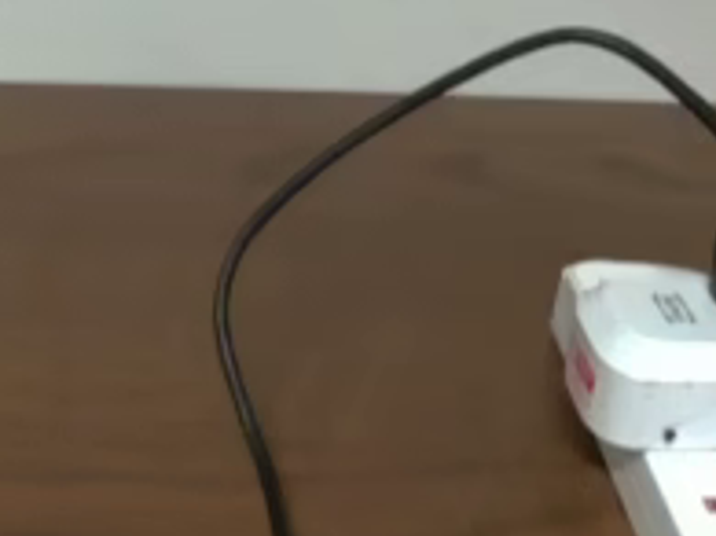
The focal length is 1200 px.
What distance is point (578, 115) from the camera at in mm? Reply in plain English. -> The range from the camera to point (578, 115) is 599 millimeters.
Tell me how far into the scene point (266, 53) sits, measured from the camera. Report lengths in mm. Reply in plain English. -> The distance from the camera to point (266, 53) is 592 millimeters.
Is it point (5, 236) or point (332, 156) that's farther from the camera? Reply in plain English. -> Ranking point (5, 236) and point (332, 156) by depth, the farther comes out as point (332, 156).
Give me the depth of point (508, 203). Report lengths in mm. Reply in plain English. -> Relative to the camera, point (508, 203) sits at a depth of 516 millimeters.
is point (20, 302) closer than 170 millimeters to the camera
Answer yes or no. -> no
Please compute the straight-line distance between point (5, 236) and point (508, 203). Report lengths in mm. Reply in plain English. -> The vector from point (5, 236) to point (508, 203) has a length of 210 millimeters.
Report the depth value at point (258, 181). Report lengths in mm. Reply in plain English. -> Point (258, 181) sits 516 millimeters from the camera.
